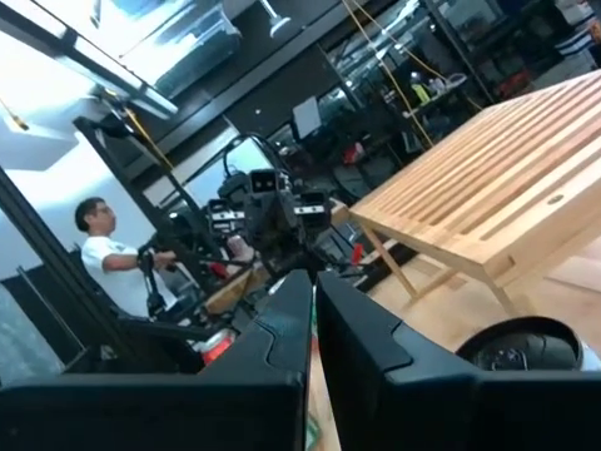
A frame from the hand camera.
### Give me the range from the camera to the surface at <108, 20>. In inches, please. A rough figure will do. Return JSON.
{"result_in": 122}

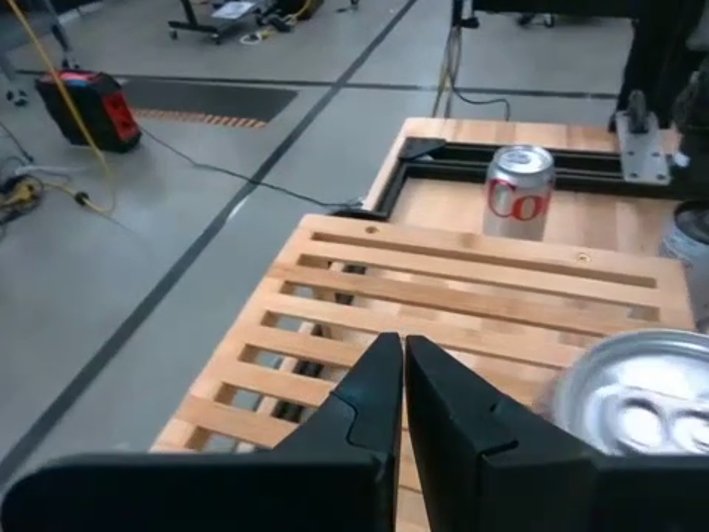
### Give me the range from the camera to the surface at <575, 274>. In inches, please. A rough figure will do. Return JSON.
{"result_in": 12}

